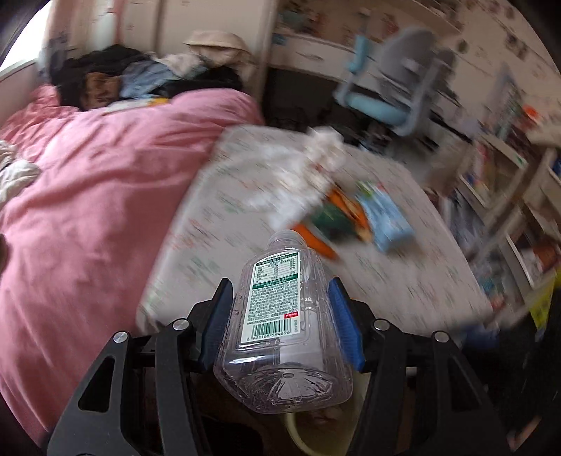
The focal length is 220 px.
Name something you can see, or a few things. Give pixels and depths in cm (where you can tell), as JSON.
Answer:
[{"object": "light blue packet", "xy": [385, 218], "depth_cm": 26.5}, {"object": "pink duvet", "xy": [87, 210]}, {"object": "patterned bed sheet", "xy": [217, 225], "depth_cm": 26.0}, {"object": "empty clear plastic bottle", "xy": [277, 323]}]

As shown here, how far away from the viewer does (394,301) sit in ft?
0.73

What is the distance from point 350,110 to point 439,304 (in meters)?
1.60

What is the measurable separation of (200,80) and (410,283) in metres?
0.88

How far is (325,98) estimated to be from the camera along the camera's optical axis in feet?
4.54

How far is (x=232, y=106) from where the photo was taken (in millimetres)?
548

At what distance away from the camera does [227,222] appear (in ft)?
0.88

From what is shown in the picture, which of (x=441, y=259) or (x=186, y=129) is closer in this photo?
(x=441, y=259)

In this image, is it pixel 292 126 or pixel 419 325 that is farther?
pixel 292 126

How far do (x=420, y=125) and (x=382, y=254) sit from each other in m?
0.71

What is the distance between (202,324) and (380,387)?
6.7 centimetres

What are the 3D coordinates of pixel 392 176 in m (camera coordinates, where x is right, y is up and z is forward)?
(0.286, 0.131, 0.480)

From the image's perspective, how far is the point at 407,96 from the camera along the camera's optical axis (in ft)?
2.13

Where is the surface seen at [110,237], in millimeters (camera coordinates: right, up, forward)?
(-192, -11, 193)

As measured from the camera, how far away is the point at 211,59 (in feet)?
2.39

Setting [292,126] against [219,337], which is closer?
[219,337]

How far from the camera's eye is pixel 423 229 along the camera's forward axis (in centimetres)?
34.3

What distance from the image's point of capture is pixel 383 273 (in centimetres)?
25.2
